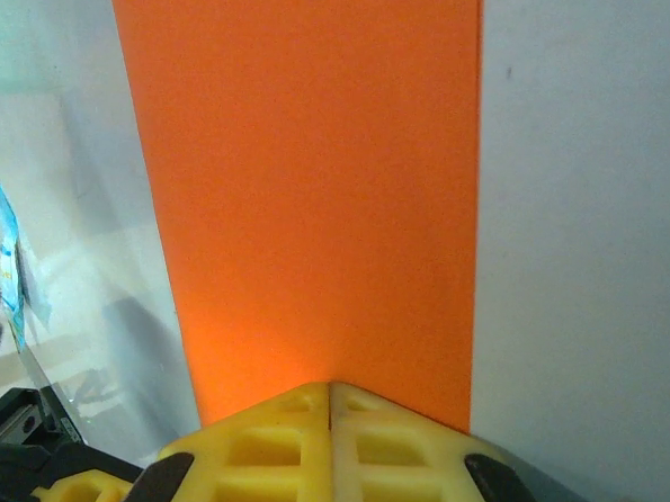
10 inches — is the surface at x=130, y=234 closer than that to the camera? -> Yes
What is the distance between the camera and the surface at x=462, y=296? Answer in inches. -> The z-distance from the camera to the surface at x=462, y=296 is 2.6 inches.
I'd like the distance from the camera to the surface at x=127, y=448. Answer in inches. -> The estimated depth of the surface at x=127, y=448 from the camera is 10.6 inches.
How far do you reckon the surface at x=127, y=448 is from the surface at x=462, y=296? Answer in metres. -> Between the surface at x=127, y=448 and the surface at x=462, y=296, the distance is 0.276 metres.
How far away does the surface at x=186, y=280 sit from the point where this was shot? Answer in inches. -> The camera is separated from the surface at x=186, y=280 by 5.4 inches.
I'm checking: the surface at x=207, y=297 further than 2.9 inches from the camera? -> Yes
